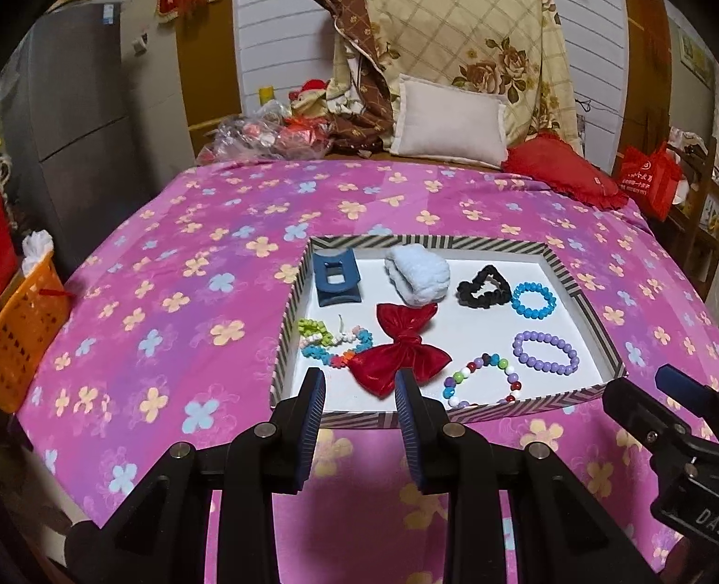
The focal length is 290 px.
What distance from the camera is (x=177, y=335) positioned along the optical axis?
283 mm

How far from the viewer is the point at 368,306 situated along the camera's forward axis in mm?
306

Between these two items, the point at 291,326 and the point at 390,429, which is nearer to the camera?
the point at 390,429

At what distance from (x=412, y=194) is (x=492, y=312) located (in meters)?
0.297

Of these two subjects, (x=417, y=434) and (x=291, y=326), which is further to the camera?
(x=291, y=326)

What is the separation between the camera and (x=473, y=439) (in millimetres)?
70

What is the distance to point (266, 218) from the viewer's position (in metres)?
0.480

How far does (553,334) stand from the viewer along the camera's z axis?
0.871 feet

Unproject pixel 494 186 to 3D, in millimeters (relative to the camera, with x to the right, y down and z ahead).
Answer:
(288, -228, 535)

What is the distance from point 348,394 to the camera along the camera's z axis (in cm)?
23.0

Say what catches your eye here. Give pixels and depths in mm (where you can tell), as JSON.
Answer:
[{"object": "red bag", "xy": [650, 177]}, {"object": "striped-rim white tray", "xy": [485, 413], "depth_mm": 187}, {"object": "blue bead bracelet", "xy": [533, 300]}, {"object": "orange basket", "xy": [23, 334]}, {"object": "white fluffy scrunchie", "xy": [418, 273], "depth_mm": 284}, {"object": "multicolour bead bracelet", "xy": [482, 381]}]

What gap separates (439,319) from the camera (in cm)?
29.1

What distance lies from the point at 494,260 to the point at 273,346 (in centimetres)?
30.0

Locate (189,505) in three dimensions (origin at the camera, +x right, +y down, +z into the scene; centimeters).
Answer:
(-4.2, 5.1, 4.6)

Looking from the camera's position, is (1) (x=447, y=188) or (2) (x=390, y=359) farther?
(1) (x=447, y=188)

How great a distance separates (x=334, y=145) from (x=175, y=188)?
0.534 m

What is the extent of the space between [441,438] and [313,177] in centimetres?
64.7

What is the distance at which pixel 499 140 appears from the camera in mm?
809
